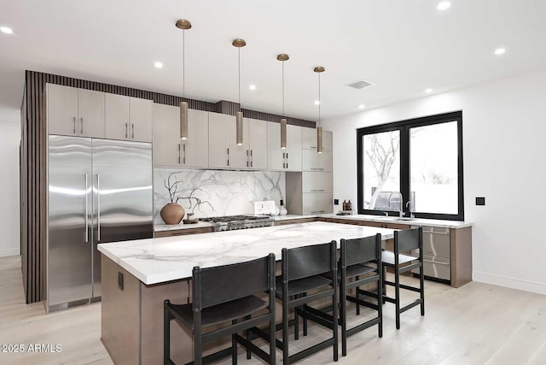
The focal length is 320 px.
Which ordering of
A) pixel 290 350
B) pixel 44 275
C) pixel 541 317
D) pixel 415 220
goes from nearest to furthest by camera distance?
1. pixel 290 350
2. pixel 541 317
3. pixel 44 275
4. pixel 415 220

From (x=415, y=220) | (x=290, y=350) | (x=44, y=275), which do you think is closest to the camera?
(x=290, y=350)

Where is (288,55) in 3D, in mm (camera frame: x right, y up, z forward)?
(166, 1334, 3396)

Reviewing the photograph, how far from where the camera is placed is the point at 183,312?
6.20 ft

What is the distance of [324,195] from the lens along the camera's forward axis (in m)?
6.23

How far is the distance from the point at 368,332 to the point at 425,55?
9.30 feet

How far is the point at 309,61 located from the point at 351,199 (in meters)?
3.18

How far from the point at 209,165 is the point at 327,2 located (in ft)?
9.24

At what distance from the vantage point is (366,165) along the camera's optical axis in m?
5.96

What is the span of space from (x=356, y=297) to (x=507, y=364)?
4.12 ft

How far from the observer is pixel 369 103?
5383 millimetres

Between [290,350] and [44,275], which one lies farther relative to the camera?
[44,275]

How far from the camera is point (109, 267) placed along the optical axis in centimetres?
252

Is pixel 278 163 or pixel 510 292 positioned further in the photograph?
pixel 278 163

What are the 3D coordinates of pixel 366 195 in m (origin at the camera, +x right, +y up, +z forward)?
(1.71, -0.23, 5.93)

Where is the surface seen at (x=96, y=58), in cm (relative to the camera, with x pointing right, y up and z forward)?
(-185, 130, 339)

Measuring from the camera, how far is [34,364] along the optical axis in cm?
242

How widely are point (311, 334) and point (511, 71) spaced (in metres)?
3.85

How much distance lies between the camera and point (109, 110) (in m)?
3.76

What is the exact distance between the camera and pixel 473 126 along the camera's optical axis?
4.48 meters

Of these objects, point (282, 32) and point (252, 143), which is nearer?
point (282, 32)

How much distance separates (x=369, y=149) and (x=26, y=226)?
527 cm

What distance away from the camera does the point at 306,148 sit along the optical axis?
5957mm
